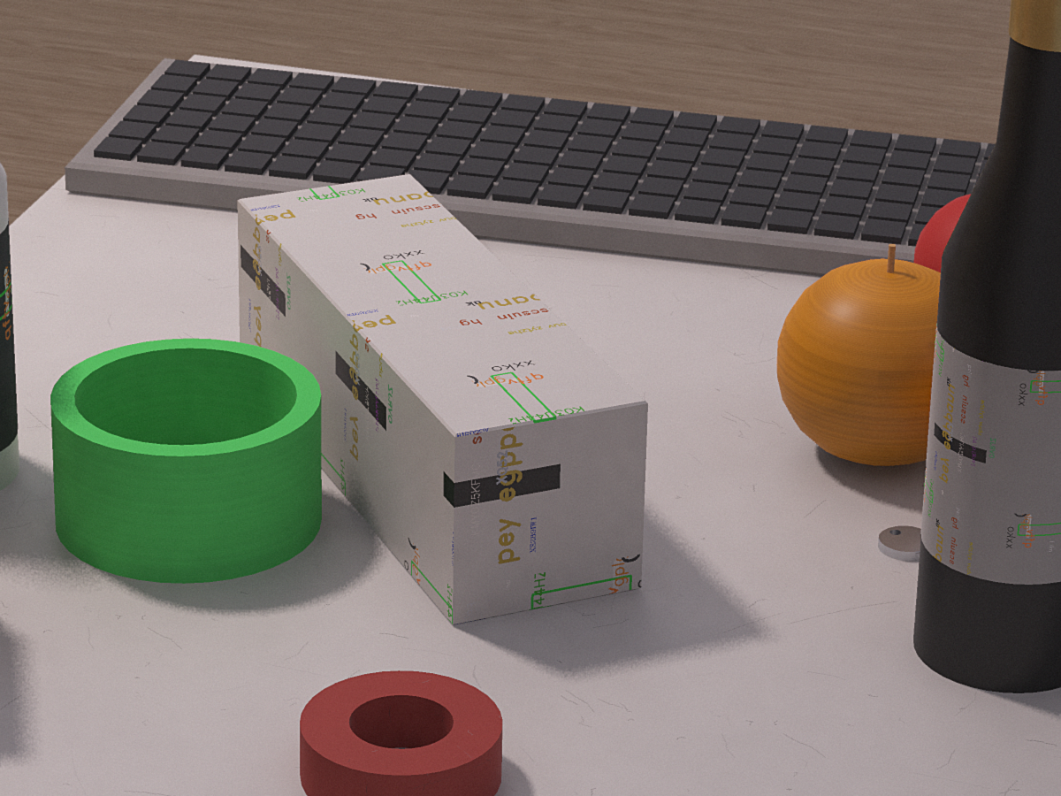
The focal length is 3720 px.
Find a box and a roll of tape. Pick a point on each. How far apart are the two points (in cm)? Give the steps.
Box: pixel (449, 398), depth ≈ 122.3 cm
Roll of tape: pixel (401, 717), depth ≈ 115.6 cm
Offset across the image ≈ 10.0 cm
Depth offset = 122.3 − 115.6 = 6.7 cm
Straight-line distance = √(offset across the image² + depth offset²) = √(10.0² + 6.7²) = 12.0 cm
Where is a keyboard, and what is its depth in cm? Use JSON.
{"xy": [534, 165], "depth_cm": 154.7}
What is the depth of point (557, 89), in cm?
338.8
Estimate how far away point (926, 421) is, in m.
1.307
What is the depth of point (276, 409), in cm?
130.3
